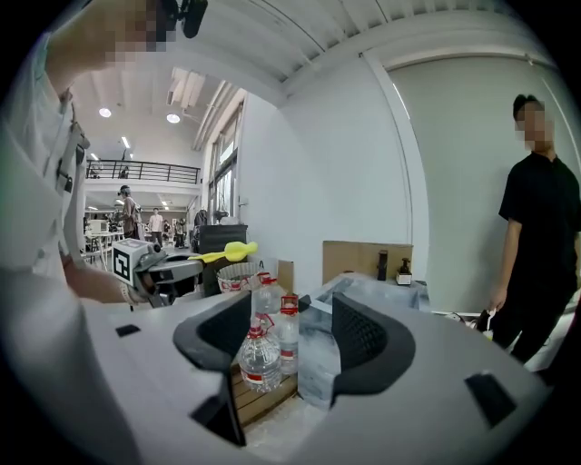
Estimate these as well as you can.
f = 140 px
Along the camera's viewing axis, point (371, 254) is 77.8 centimeters out.
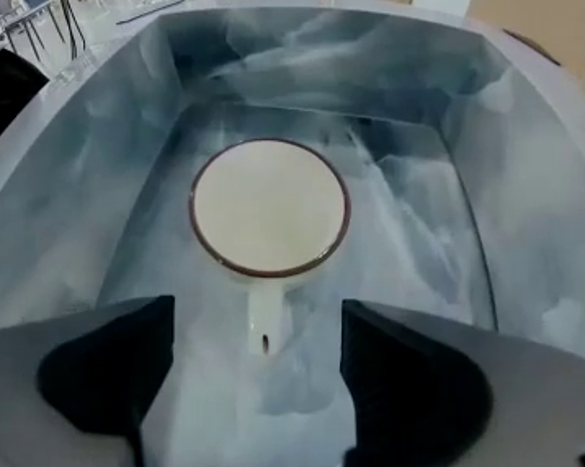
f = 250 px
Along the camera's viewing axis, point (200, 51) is 20.6 centimeters out.
